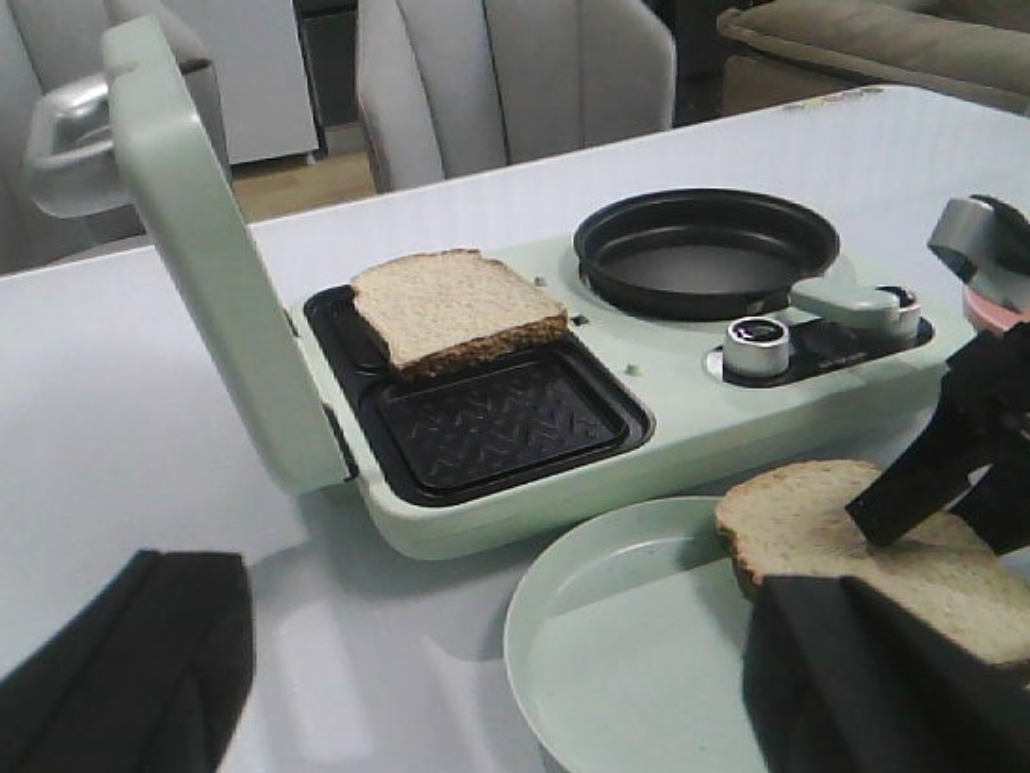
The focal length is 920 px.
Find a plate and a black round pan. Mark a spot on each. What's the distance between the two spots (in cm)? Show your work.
Plate: pixel (631, 613), depth ≈ 42.6 cm
Black round pan: pixel (683, 253), depth ≈ 63.1 cm
Difference in the image plane ≈ 21.1 cm
Depth difference = 63.1 − 42.6 = 20.5 cm
Total distance = √(difference in the image plane² + depth difference²) = √(21.1² + 20.5²) = 29.4 cm
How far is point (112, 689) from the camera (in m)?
0.08
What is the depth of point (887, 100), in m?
1.05
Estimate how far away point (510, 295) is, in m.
0.56
